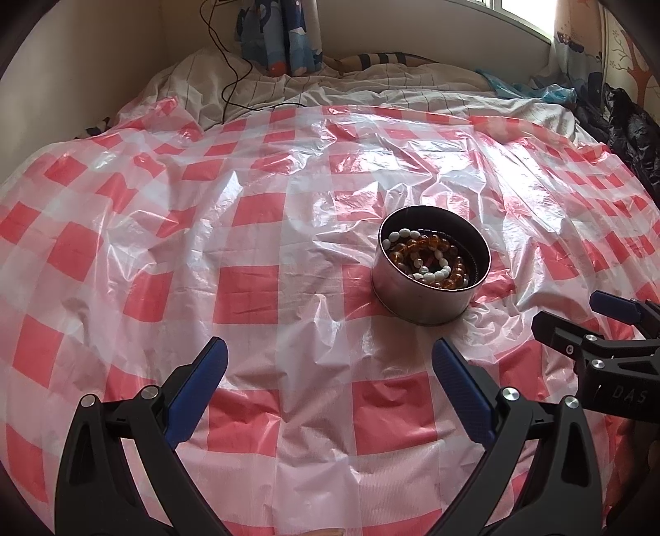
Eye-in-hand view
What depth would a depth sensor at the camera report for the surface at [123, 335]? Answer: Depth: 0.172 m.
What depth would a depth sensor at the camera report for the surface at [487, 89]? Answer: Depth: 0.614 m.
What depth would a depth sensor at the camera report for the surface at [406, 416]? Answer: Depth: 0.149 m.
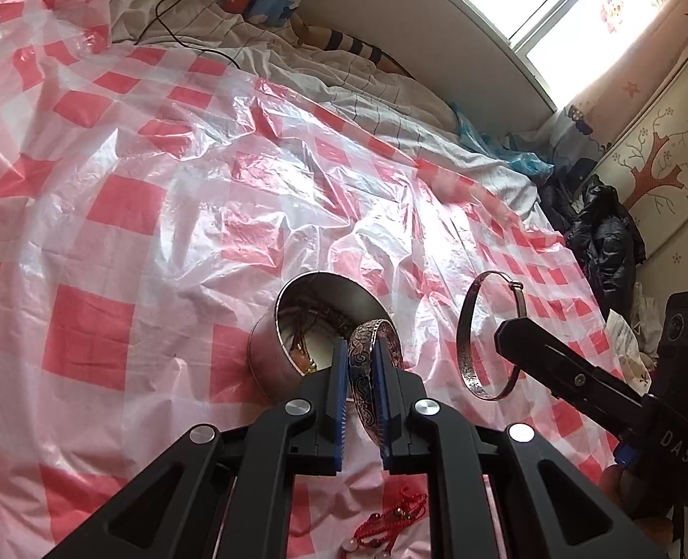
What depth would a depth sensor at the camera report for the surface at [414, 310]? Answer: Depth: 0.319 m.
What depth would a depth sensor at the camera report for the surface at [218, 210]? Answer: Depth: 0.249 m.
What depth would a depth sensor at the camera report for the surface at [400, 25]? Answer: Depth: 0.724 m.
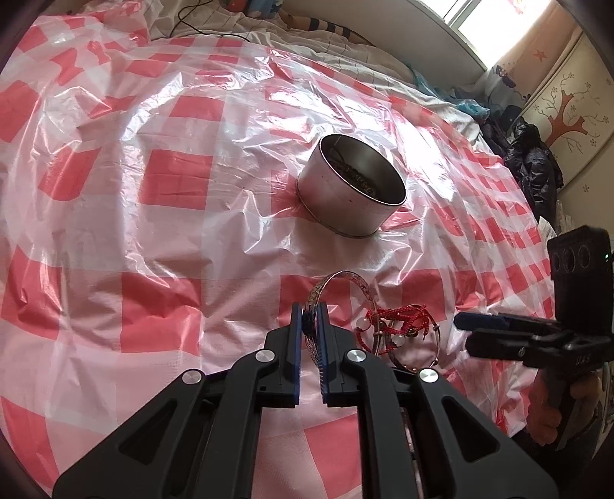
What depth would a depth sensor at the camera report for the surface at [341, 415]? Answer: Depth: 0.129 m.
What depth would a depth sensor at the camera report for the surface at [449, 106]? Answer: Depth: 0.690 m.
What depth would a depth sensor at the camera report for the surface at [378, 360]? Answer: Depth: 0.077 m.
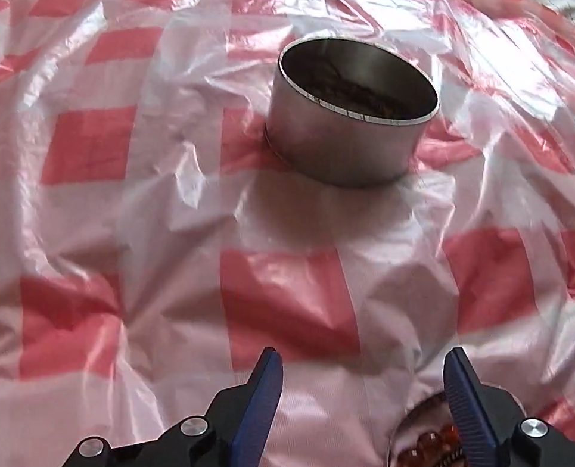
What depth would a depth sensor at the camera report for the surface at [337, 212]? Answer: Depth: 0.194 m.
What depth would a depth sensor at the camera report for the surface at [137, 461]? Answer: Depth: 0.071 m.
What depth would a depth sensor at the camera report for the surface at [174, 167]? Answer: Depth: 0.196 m.
